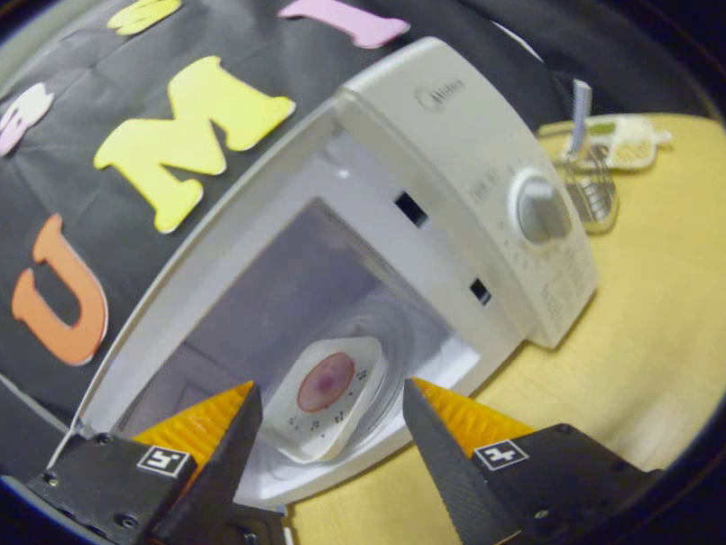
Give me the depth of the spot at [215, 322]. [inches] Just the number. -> 16.6
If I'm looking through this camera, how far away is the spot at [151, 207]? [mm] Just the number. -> 403
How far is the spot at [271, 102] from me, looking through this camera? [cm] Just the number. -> 41.1
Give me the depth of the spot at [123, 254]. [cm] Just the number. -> 37.7
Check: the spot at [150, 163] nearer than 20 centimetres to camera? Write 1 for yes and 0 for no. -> 0
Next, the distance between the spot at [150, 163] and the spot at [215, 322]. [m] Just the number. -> 0.358
